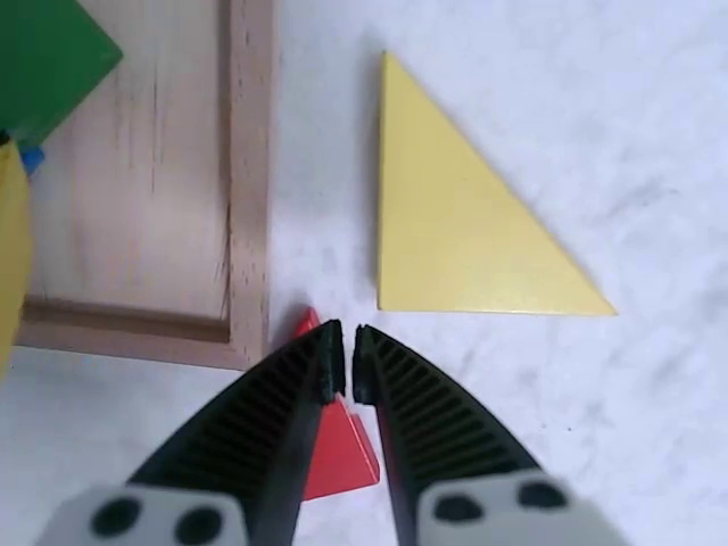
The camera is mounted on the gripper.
(1) How much distance lies between the spot at x=129, y=40 and the spot at x=225, y=527, point to point?
A. 24.9 centimeters
B. 11.8 centimeters
C. 5.6 centimeters
Solution: B
(2) Please determine how far apart the spot at x=621, y=414 and the spot at x=338, y=382 are.
A. 5.1 centimeters
B. 1.2 centimeters
C. 10.5 centimeters
D. 2.5 centimeters
Solution: C
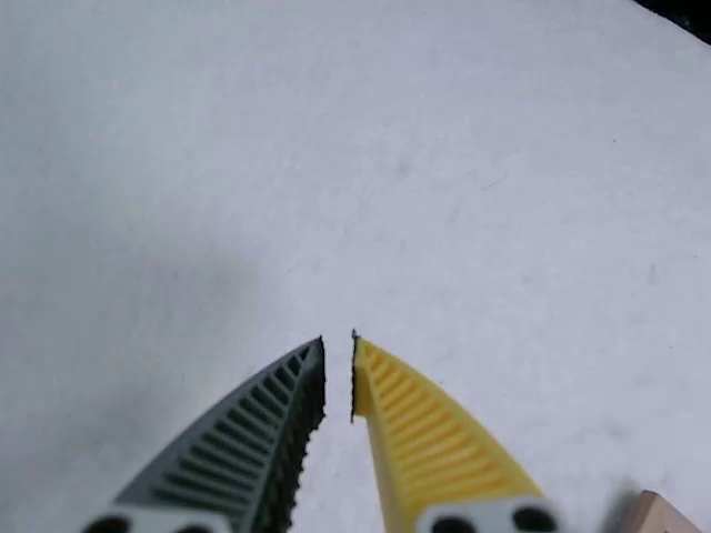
(3) How much distance lies between the spot at x=681, y=76 and the spot at x=72, y=475, point to point?
A. 32.5 centimeters
B. 213.2 centimeters
C. 60.9 centimeters
D. 113.9 centimeters
Solution: A
(4) Please determine how far apart the spot at x=54, y=91 and the spot at x=107, y=50 are. Give it in cm.
Solution: 2.6 centimeters
